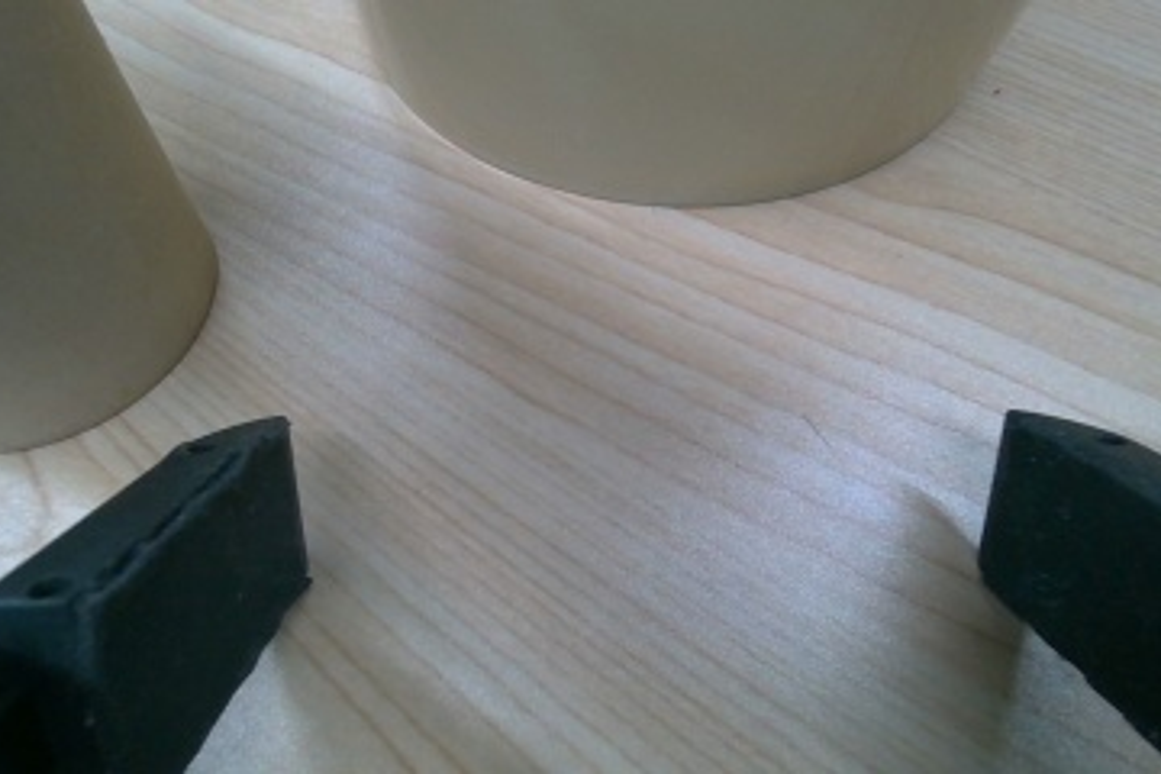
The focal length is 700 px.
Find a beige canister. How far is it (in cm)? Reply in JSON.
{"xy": [688, 88], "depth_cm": 10.3}
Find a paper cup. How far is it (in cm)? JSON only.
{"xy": [27, 227], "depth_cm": 8.1}
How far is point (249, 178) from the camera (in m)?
0.13
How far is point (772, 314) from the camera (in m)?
0.11
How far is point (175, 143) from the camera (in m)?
0.13
